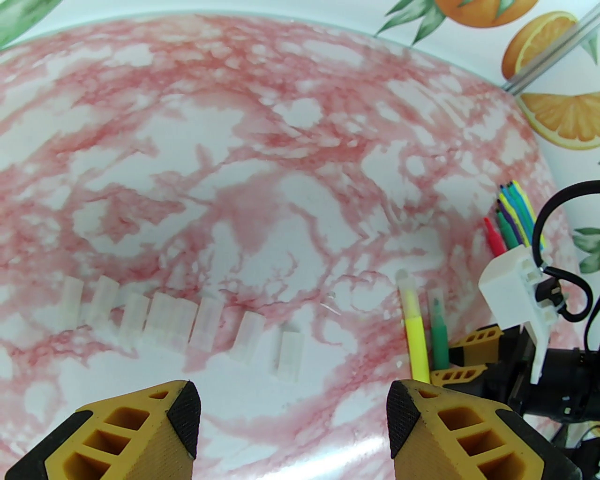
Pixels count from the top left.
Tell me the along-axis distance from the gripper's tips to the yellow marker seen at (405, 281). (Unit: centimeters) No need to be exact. 16 cm
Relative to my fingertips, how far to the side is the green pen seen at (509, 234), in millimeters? 297 mm right
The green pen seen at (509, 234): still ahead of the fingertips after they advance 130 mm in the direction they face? yes
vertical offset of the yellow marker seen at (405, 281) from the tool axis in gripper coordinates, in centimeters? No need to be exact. 7 cm down
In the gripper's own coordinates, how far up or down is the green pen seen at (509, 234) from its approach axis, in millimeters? 62 mm down
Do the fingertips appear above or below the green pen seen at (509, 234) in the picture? below
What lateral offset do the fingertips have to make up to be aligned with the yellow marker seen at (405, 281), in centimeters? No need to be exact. 11 cm right
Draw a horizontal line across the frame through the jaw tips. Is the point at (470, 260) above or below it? above
